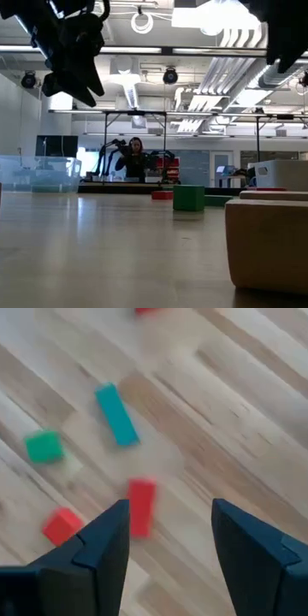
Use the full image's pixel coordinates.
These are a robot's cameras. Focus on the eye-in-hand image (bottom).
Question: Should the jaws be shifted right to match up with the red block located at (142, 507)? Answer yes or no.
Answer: no

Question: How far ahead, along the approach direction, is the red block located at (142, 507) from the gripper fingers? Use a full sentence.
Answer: Depth-wise, along the approach, the red block located at (142, 507) lies in front of the fingers by 17.7 centimeters.

